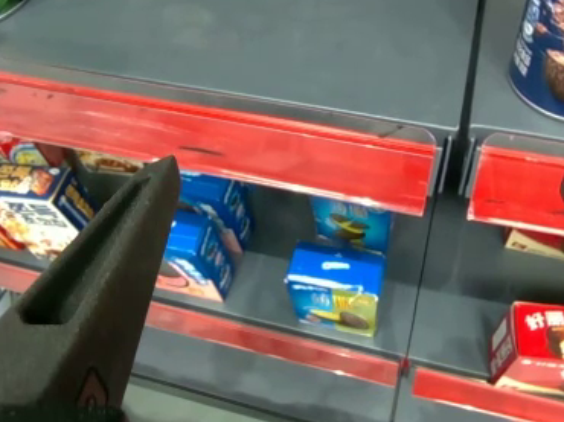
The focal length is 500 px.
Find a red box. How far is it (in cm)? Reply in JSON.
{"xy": [557, 345], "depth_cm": 48.4}
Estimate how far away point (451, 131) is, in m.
0.26
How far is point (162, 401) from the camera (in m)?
1.26
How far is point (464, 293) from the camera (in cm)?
62.9
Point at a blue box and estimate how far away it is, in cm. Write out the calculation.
Pixel: (336, 274)
Endpoints: (285, 281), (380, 295)
Span in the image = sqrt((380 - 285)^2 + (295 - 281)^2) = 96 px
Physical span ≈ 9.9 cm
Depth = focal length * physical span / span in the image = 500 * 9.9 / 96 = 51.6 cm
